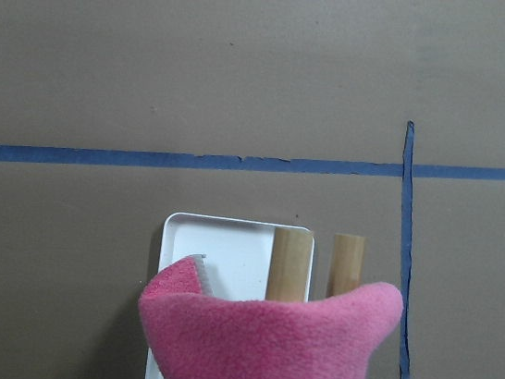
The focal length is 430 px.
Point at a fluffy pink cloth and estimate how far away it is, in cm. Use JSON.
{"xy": [261, 372], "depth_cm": 12.9}
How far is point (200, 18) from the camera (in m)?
0.289
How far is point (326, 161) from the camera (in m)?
0.315
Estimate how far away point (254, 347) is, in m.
0.132
